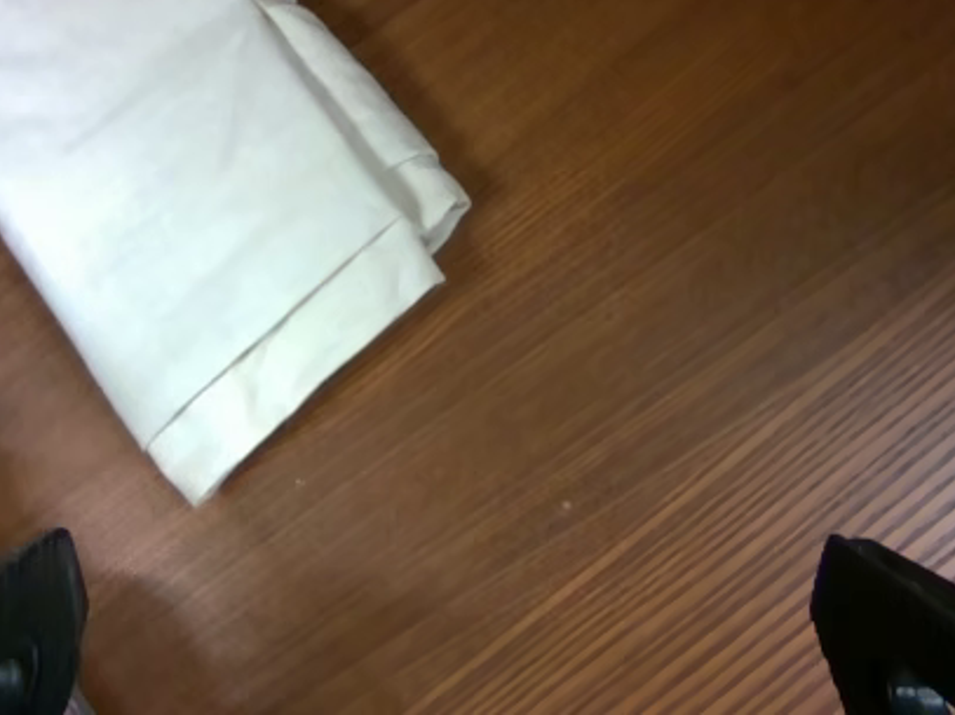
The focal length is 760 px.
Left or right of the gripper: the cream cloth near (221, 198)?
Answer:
Left.
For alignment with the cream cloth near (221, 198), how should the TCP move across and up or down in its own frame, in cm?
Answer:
10.8cm to the left; 3.0cm down.
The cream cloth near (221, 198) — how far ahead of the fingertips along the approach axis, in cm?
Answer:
24.5cm.
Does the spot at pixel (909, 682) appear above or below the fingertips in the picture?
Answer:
Below.
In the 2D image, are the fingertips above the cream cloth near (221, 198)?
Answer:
No.
